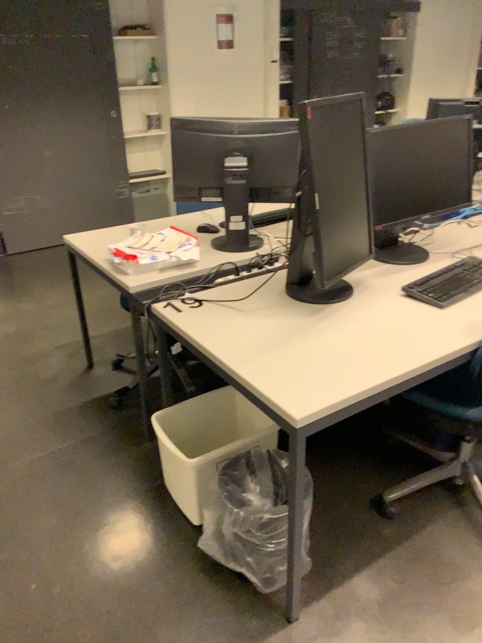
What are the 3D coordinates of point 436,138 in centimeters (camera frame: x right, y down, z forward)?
(77, -69, 209)

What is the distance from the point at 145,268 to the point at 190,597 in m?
1.16

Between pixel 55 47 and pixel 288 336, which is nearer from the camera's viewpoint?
pixel 288 336

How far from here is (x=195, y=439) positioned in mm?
2020

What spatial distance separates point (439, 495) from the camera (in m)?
2.00

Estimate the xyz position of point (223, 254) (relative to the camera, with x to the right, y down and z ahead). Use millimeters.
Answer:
(-72, -263, 2303)

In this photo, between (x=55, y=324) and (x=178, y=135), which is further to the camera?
(x=55, y=324)

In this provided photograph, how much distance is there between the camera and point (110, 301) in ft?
11.9

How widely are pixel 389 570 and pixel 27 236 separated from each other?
3983 millimetres

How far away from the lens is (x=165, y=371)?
2.27m

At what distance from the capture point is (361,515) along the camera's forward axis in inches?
75.2

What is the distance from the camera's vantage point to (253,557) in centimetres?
159

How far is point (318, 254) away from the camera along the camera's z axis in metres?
1.66

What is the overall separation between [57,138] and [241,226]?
2.76 meters

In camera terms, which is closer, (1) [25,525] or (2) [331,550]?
(2) [331,550]

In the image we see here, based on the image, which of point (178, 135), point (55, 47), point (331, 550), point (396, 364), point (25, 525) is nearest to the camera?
point (396, 364)

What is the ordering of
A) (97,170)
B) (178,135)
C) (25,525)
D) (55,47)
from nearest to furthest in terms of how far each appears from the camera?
1. (25,525)
2. (178,135)
3. (55,47)
4. (97,170)

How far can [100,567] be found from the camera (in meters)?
1.73

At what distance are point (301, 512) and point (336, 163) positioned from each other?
43.5 inches

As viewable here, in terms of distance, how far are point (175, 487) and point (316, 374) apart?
761 mm

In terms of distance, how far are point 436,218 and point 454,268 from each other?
0.76m

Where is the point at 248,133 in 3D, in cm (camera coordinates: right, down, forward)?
(4, -77, 225)

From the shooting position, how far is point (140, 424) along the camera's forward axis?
2.39 meters
